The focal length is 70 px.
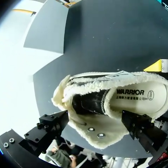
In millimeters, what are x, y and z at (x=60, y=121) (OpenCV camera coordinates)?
(-30, 45, 81)

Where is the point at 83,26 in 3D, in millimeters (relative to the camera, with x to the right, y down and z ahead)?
(-8, -179, 179)

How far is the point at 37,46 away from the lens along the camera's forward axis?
14.9 centimetres

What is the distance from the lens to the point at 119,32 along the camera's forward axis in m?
0.127

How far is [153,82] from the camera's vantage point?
7.9 cm

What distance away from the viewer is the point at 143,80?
6.8 cm

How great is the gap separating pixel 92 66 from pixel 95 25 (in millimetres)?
122

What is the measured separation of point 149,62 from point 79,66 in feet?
0.550

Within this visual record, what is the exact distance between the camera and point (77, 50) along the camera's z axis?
198 mm

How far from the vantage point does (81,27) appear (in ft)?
0.610

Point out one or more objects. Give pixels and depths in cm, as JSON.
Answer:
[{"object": "white insole", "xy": [140, 96], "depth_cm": 9.7}]

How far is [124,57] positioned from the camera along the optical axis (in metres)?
0.129

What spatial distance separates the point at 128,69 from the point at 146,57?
0.156ft

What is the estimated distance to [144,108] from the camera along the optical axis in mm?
87

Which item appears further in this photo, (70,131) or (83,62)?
(70,131)

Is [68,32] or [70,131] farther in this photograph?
[70,131]

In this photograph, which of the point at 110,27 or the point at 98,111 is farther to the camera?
the point at 110,27

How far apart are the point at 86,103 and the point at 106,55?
111mm
